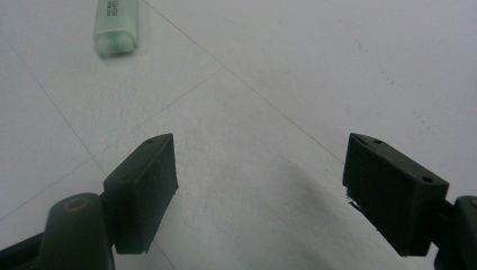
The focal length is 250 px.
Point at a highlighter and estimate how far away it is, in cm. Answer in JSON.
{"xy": [115, 25], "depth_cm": 15.1}
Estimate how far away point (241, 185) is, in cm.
12.4
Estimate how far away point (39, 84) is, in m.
0.147
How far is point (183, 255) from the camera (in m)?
0.108
